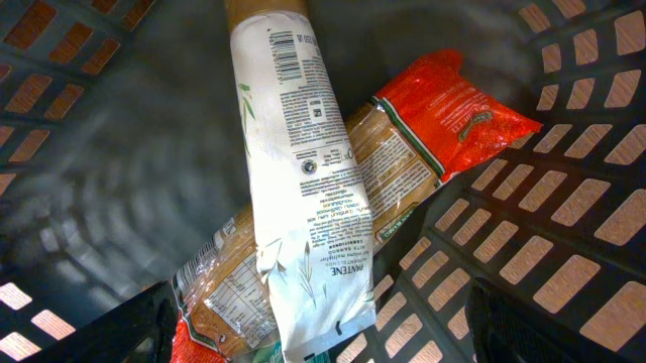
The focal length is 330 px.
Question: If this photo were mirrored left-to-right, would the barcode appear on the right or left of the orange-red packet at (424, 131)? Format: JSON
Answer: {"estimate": "right"}

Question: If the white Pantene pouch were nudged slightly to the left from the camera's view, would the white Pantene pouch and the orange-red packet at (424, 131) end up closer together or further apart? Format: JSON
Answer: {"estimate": "further apart"}

